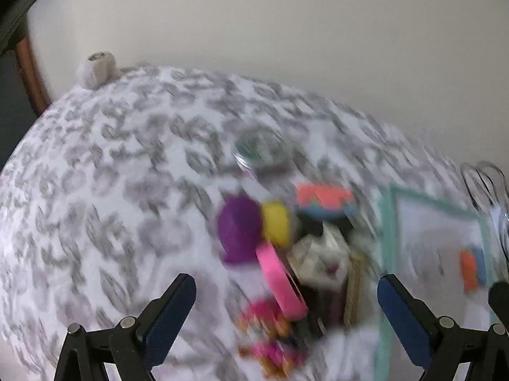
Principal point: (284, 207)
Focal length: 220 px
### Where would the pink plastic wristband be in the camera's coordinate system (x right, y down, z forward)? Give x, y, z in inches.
0.0, 2.3, 6.3

